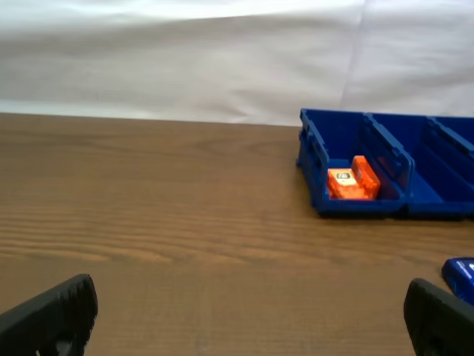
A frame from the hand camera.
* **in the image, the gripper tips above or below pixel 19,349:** above
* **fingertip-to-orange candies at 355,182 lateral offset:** right 5 in
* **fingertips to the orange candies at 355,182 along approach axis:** 11 in
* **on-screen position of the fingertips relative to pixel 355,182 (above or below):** below
